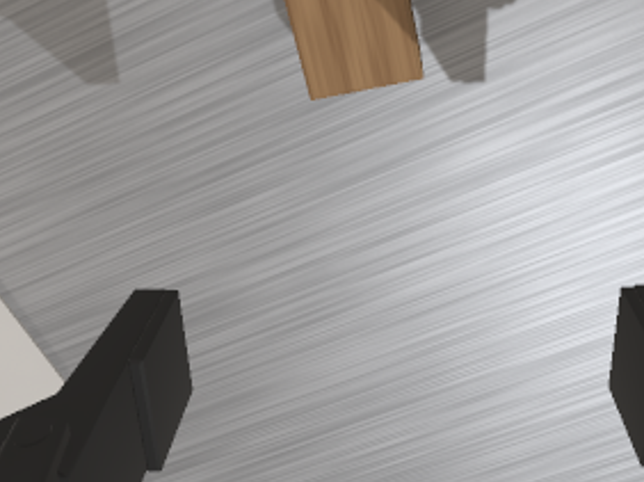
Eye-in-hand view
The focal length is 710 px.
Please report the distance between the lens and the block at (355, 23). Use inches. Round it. 6 in
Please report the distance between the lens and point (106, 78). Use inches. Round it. 7 in
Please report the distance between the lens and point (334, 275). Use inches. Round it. 8 in
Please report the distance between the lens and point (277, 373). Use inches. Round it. 9 in
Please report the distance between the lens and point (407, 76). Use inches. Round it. 6 in
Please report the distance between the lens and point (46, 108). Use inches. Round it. 8 in
